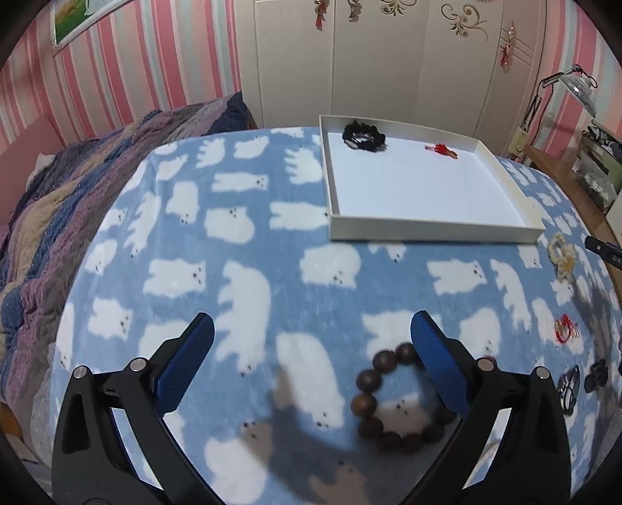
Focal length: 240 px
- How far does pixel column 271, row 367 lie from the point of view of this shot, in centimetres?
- 16.7 centimetres.
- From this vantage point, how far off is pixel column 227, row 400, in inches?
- 5.8 inches.
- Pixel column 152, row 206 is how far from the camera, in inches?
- 10.5 inches.
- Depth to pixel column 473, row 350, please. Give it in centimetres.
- 17.0 centimetres.
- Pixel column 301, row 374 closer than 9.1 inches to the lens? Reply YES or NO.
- YES.
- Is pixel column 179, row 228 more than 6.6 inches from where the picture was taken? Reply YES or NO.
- YES.
